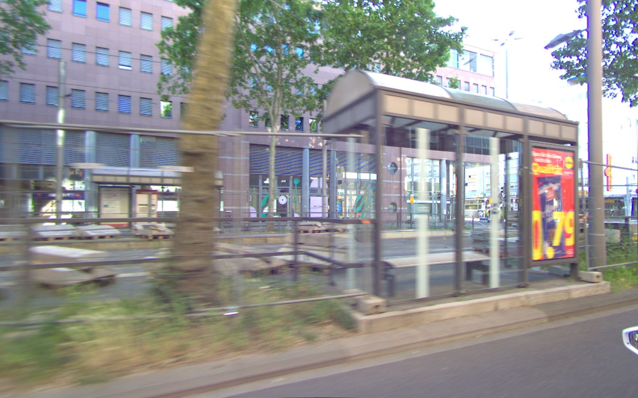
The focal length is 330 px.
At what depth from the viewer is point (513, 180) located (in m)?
4.99

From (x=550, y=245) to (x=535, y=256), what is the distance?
1.39 feet

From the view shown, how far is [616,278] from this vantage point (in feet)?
19.2

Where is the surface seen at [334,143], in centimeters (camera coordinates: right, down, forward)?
(15, -63, 368)

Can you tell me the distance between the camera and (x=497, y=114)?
477 centimetres

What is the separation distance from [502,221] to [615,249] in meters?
2.98

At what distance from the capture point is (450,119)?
4.36 metres

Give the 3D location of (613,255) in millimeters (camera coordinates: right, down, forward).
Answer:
(5944, 1058, 6668)

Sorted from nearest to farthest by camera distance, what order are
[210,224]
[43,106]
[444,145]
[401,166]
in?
[210,224] < [444,145] < [43,106] < [401,166]

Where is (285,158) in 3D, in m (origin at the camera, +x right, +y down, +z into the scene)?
(-3.23, -3.71, 29.55)

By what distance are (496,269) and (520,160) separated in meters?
2.16

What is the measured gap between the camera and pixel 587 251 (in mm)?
6421

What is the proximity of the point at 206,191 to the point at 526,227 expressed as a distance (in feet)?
15.3

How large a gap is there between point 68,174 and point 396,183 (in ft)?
92.2

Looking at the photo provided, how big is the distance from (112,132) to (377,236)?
86.3ft

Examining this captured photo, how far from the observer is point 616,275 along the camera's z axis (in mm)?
5960

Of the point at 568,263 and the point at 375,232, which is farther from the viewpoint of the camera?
the point at 568,263

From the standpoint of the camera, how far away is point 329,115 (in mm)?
5030

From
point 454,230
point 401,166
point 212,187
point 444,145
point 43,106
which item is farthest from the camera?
point 401,166

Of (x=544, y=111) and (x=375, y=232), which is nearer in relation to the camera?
(x=375, y=232)

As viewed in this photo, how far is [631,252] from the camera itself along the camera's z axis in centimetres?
644

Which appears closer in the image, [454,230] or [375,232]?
[375,232]

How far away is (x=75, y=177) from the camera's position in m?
23.2
